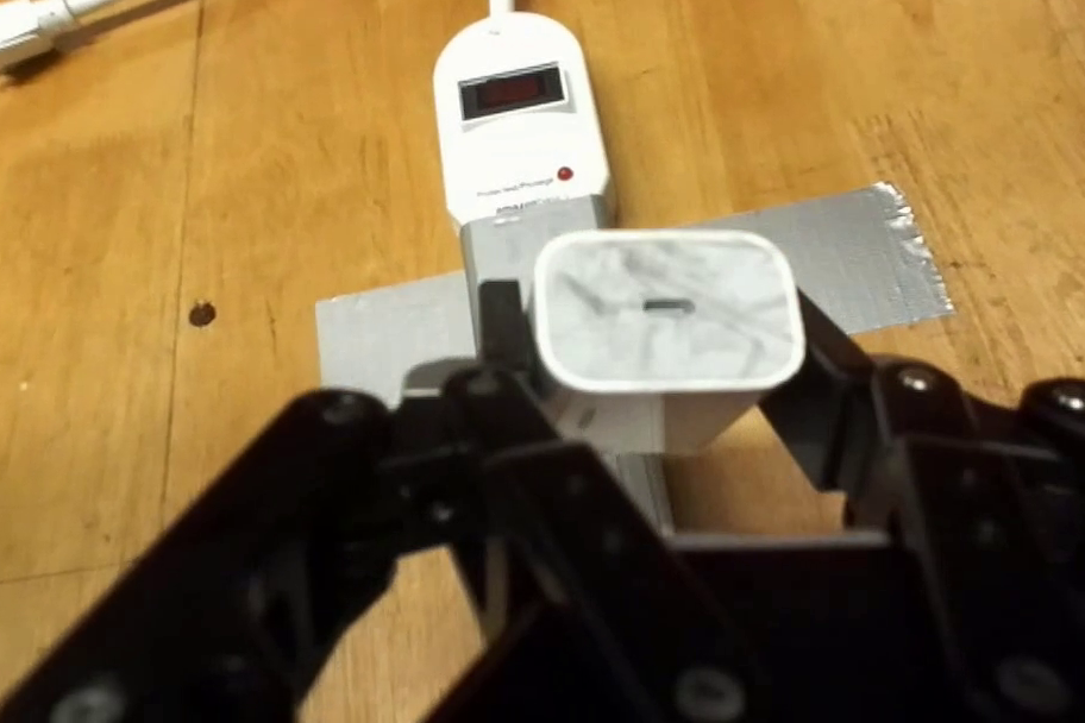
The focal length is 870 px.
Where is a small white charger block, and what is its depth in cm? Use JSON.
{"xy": [666, 310], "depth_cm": 14.2}
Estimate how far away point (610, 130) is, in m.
0.30
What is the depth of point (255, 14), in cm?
35.9
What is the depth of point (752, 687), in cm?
6.6
